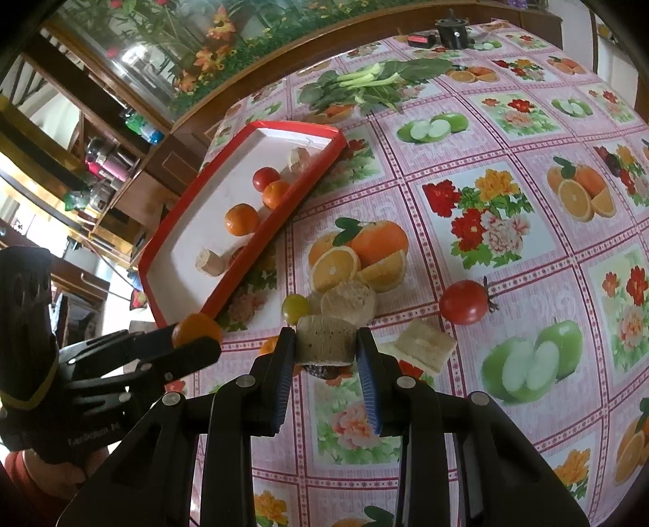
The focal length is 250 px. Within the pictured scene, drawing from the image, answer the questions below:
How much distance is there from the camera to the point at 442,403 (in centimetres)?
6.6

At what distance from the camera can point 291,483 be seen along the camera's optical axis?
144 millimetres

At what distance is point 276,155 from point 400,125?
167mm

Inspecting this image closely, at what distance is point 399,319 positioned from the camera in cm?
17.0

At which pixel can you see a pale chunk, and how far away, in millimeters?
[325, 340], 107 millimeters

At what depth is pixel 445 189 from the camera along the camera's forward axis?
0.19 meters

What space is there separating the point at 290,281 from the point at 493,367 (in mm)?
180

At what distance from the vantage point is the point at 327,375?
0.534ft

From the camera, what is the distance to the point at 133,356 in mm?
135

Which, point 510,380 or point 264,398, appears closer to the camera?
point 264,398

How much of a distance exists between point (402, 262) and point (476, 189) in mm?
95

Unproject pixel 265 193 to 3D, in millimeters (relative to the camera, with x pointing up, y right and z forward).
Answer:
(79, -59, 245)

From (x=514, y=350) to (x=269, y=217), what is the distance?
0.23 metres

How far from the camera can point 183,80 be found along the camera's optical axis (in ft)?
2.72

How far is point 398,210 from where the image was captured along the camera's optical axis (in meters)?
0.20

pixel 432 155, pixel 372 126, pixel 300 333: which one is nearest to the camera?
pixel 300 333

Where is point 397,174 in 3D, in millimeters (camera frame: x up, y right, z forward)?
(92, 72, 219)

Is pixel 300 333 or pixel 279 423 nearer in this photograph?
pixel 279 423
